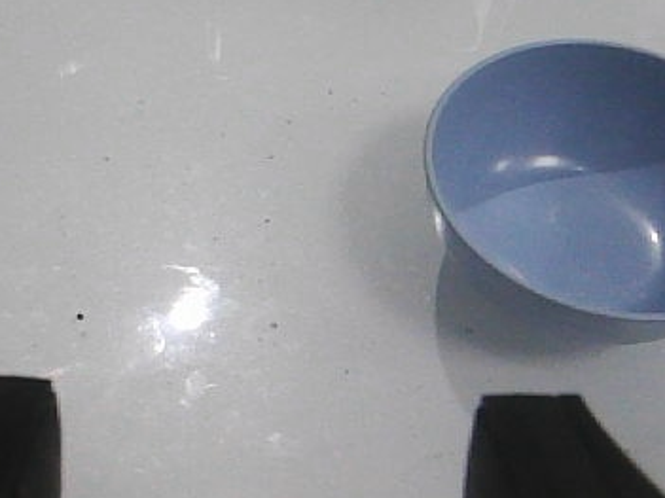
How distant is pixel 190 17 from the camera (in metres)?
0.473

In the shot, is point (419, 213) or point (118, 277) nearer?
point (118, 277)

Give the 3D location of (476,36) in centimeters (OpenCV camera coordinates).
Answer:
(7.2, -10.7, 47.4)

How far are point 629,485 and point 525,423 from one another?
0.045 ft

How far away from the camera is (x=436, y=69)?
45.9cm

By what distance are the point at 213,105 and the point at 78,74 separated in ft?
0.228

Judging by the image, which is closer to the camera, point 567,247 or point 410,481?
point 410,481

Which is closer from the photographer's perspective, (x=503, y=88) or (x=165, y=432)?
(x=165, y=432)

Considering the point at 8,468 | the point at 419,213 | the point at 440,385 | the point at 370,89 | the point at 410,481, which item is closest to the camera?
the point at 8,468

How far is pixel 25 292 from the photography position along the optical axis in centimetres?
37.3

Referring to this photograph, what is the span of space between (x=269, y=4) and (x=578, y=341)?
23.4 cm

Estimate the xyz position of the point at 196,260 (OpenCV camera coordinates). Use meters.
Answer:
(-0.057, 0.005, 0.386)

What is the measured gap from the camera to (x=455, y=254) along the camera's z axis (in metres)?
0.350

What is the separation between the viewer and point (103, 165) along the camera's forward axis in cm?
41.3

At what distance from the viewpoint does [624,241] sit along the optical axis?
1.314ft

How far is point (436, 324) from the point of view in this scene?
0.375 metres

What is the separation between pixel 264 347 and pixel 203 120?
125 mm

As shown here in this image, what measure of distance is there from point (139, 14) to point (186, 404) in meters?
0.224

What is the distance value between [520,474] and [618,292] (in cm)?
30.5

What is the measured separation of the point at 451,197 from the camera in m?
0.393

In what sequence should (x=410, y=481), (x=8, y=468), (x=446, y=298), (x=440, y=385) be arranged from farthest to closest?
1. (x=446, y=298)
2. (x=440, y=385)
3. (x=410, y=481)
4. (x=8, y=468)

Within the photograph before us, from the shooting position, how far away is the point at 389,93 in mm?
448

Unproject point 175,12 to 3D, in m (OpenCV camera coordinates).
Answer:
(-0.081, -0.123, 0.476)
